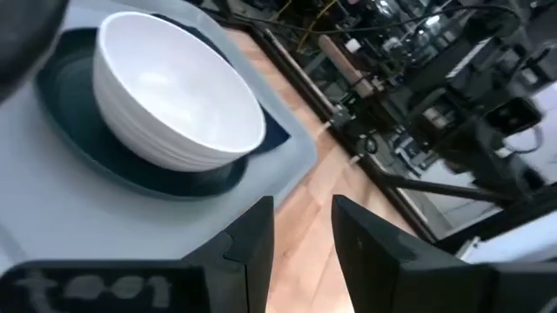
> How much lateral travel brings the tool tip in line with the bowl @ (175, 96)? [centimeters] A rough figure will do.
left: 12
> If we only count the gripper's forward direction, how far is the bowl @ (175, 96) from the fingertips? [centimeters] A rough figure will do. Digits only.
19
